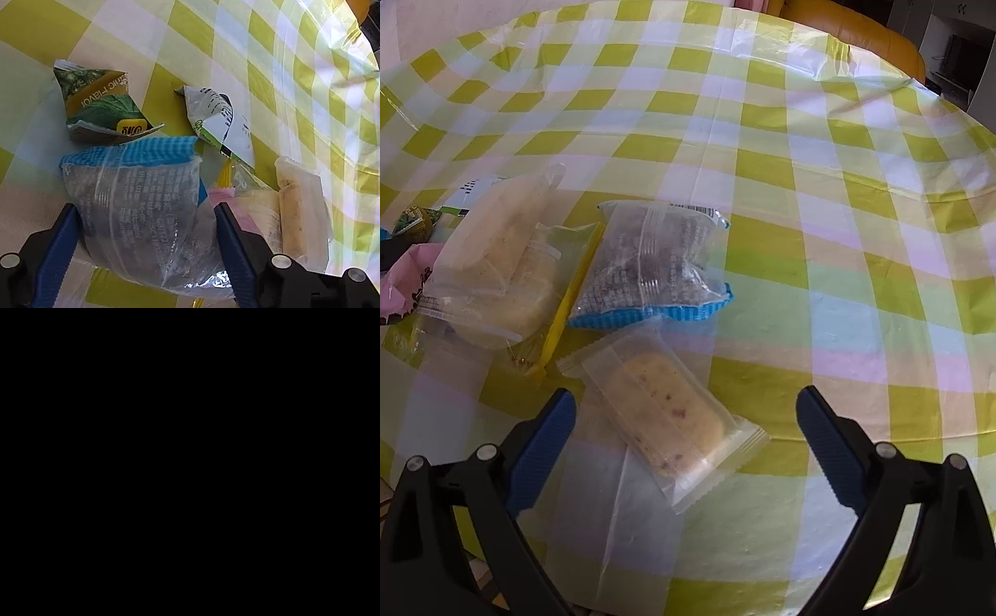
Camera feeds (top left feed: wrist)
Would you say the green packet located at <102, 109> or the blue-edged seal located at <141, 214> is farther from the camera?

The green packet

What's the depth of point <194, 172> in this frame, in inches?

3.7 inches

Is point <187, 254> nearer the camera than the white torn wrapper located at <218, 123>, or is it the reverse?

Point <187, 254>

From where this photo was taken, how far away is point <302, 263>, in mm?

142 millimeters

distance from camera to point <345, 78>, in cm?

48.3 centimeters

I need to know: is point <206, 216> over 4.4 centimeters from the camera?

Yep

